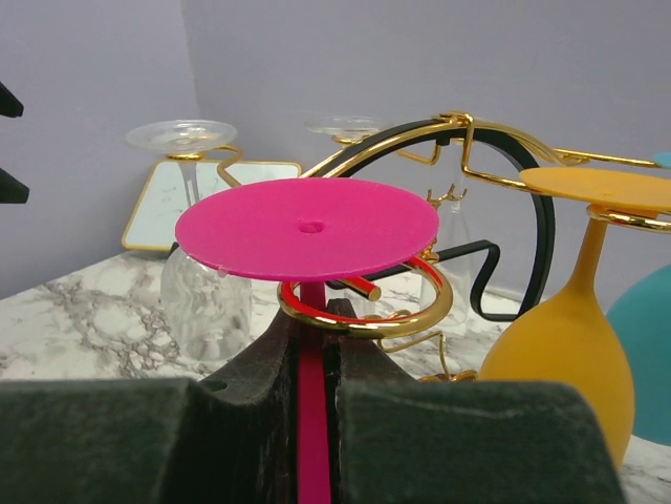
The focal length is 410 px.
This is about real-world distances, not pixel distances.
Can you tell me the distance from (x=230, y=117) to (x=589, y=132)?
25.54 inches

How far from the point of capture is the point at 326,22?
659 mm

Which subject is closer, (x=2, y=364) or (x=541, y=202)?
(x=541, y=202)

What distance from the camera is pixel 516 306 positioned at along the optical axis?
59.7 cm

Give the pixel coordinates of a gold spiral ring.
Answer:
(362, 309)

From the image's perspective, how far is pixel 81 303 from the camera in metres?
0.603

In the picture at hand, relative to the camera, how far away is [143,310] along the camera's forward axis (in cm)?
58.7

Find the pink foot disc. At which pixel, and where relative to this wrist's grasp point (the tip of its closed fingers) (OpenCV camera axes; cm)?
[306, 225], offset (-0.2, -2.7, -2.6)

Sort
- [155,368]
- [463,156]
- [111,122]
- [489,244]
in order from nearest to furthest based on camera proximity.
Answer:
[463,156]
[489,244]
[155,368]
[111,122]

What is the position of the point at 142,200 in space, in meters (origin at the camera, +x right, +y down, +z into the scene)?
(-0.369, -0.102, 0.775)

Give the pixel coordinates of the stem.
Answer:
[312,411]

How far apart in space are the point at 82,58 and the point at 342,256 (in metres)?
0.782

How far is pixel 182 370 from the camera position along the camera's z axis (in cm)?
47.3

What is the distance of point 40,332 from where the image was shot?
21.31 inches

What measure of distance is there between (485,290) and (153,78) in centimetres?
71.9

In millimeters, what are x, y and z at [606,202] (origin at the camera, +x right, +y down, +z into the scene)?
(103, -20, 156)

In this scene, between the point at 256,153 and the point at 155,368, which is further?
the point at 256,153

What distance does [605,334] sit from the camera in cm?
20.0

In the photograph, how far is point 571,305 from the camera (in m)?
0.205

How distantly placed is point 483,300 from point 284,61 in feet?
1.733
